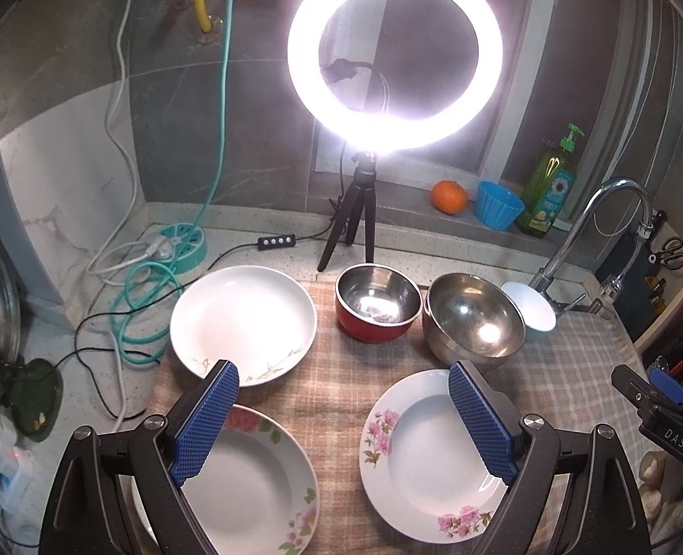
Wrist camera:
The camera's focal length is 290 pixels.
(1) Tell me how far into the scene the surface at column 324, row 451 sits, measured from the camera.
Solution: Maybe 25.5 centimeters.
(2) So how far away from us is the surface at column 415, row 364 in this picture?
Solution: Roughly 34.4 centimeters from the viewpoint.
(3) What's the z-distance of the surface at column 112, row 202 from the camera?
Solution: It's about 38.7 centimeters away.
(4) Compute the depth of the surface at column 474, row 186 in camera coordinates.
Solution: Maybe 60.2 centimeters.
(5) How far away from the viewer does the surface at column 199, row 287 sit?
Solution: 34.8 centimeters or so.
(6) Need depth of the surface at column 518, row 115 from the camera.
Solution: Close to 47.0 centimeters.
